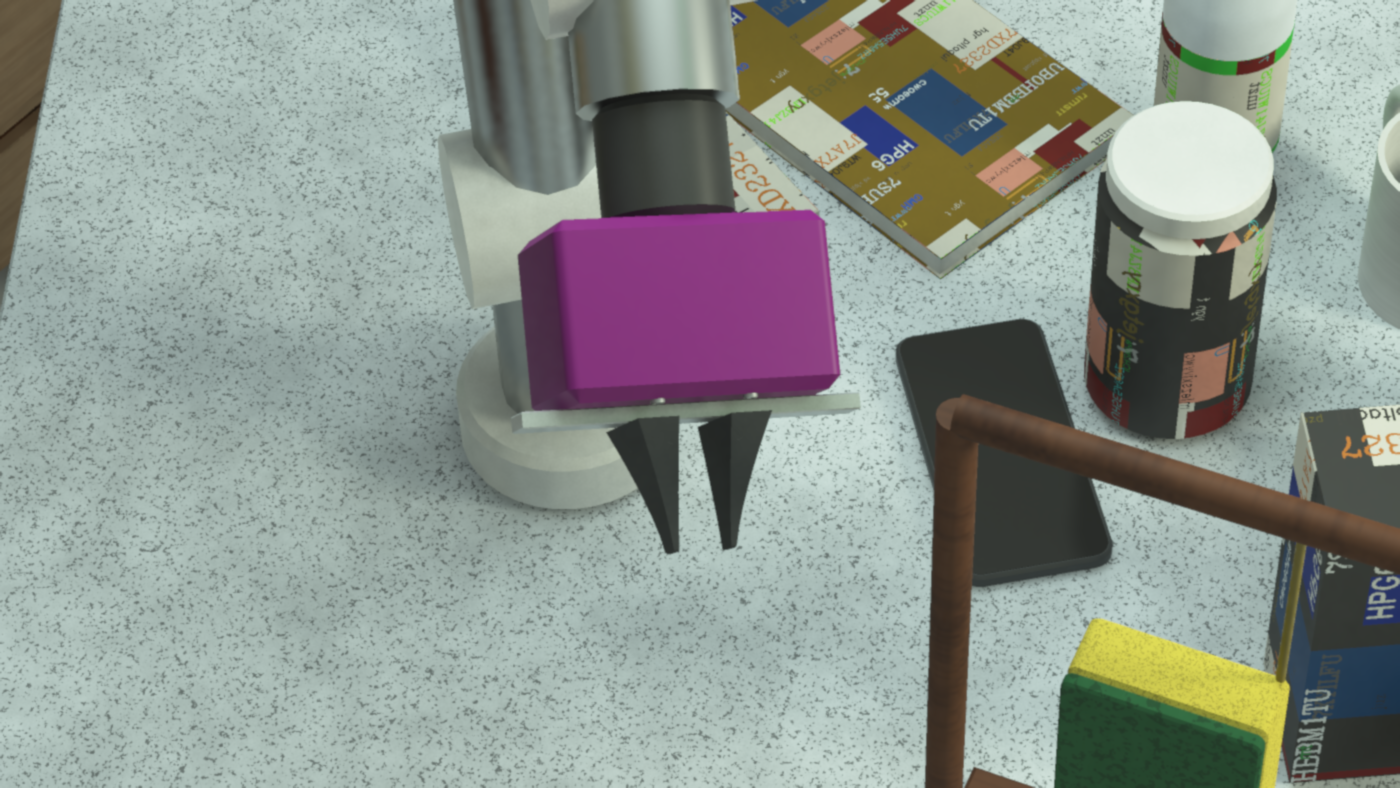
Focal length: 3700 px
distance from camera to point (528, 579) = 1.64 metres.
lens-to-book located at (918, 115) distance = 1.79 metres.
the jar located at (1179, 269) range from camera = 1.58 metres.
